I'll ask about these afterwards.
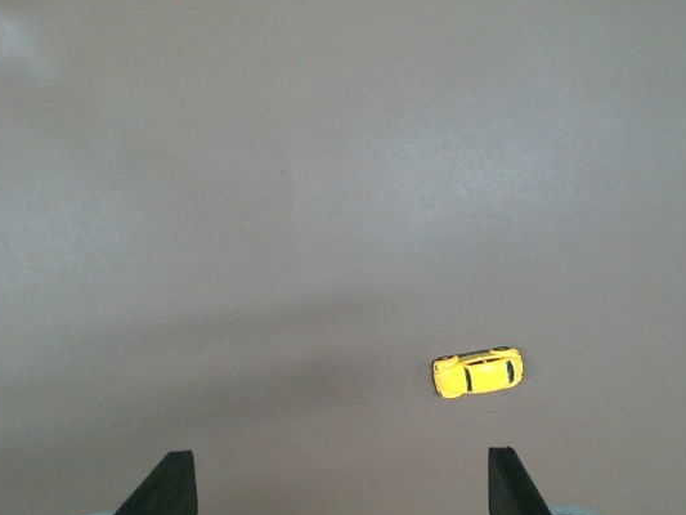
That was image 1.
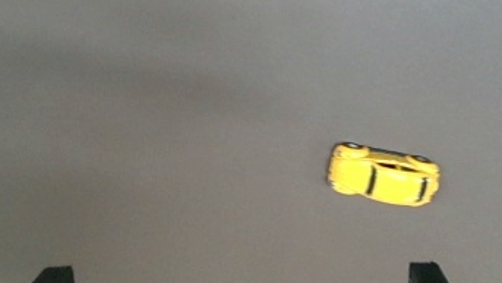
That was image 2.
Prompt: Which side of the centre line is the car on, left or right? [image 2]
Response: right

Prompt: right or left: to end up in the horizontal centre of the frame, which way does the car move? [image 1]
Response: left

